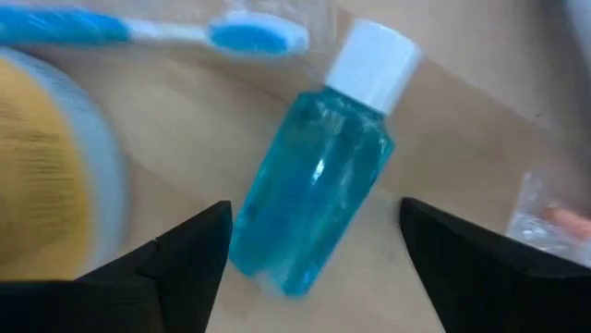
- how much to move the arm left or right and up or down so it lines up with the teal bottle at x=318, y=185
- Left 0.3 cm, up 1.5 cm.
- How far off are the gripper fingertips from the blue toothbrush at x=148, y=30?
- 9.5 cm.
